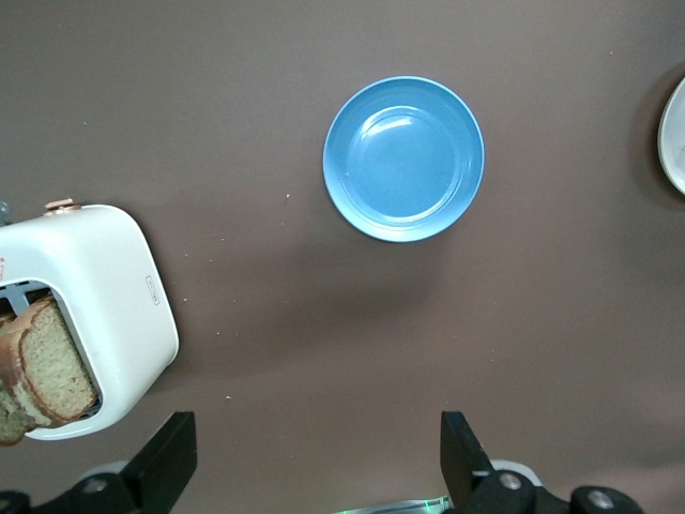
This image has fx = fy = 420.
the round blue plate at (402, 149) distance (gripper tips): 41.8 centimeters
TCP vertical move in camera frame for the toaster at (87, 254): up
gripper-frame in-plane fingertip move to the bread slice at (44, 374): left by 25.3 centimeters and down by 5.3 centimeters
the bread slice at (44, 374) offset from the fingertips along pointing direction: 19.0 centimeters
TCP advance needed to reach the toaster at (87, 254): 24.8 centimeters
